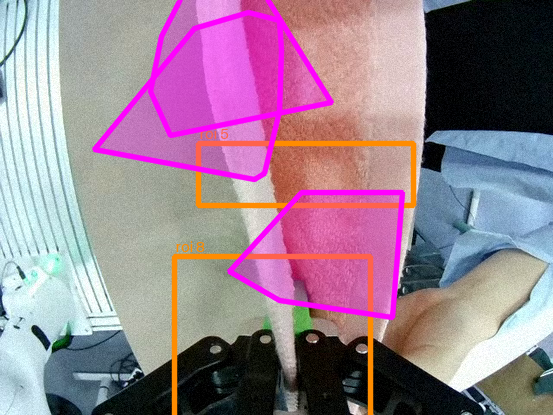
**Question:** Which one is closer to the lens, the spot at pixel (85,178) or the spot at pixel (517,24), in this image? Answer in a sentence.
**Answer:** Of the spot at pixel (85,178) and the spot at pixel (517,24), the lower depth value goes to the spot at pixel (517,24).

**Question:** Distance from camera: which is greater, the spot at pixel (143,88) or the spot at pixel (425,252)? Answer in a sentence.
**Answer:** Of the spot at pixel (143,88) and the spot at pixel (425,252), the one farther from the camera is the spot at pixel (425,252).

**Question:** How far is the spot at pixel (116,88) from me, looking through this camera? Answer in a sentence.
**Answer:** The scene depth at the spot at pixel (116,88) is 38.8 centimeters.

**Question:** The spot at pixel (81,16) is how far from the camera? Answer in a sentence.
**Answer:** In this image, the depth of the spot at pixel (81,16) is roughly 33.2 centimeters.

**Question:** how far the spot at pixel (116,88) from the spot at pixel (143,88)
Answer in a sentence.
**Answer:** The distance of the spot at pixel (116,88) from the spot at pixel (143,88) is about 4.2 centimeters.

